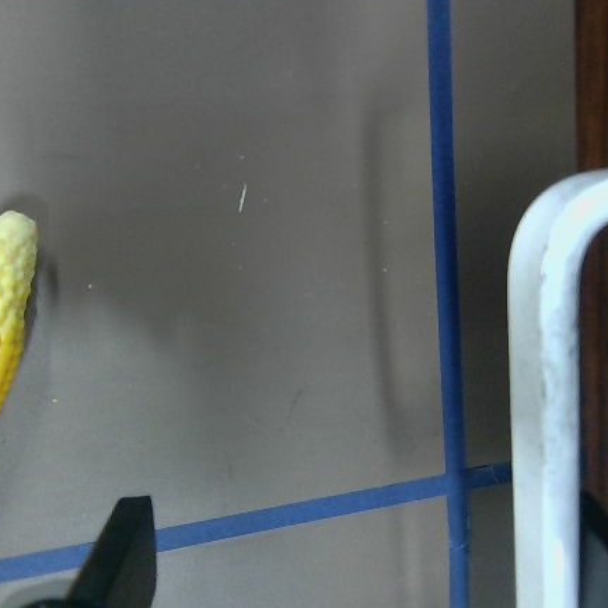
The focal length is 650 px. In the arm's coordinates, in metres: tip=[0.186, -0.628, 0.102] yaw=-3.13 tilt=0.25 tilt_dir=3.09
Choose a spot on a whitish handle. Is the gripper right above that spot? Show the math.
Whitish handle: pixel (562, 222)
Spot straight below the gripper: (265, 384)
Gap right in the picture ≈ 0.031 m
Gap up in the picture ≈ 0.072 m
Picture right, in the arm's axes = (cos(yaw), sin(yaw)) = (cos(-3.13), sin(-3.13)) = (-1.000, -0.012)
Picture up, in the arm's axes = (-sin(yaw), cos(yaw)) = (0.012, -1.000)
Move = gap right × picture right + gap up × picture up = 0.031 × (-1.000, -0.012) + 0.072 × (0.012, -1.000) = (-0.030, -0.072) m
Target = tip + move = (0.186, -0.628) + (-0.030, -0.072) = (0.156, -0.700) m
Distance to move = √((-0.030)² + (-0.072)²) = 0.078 m
Lined up (within 0.02 m)? 0.078 ≥ 0.02, so no
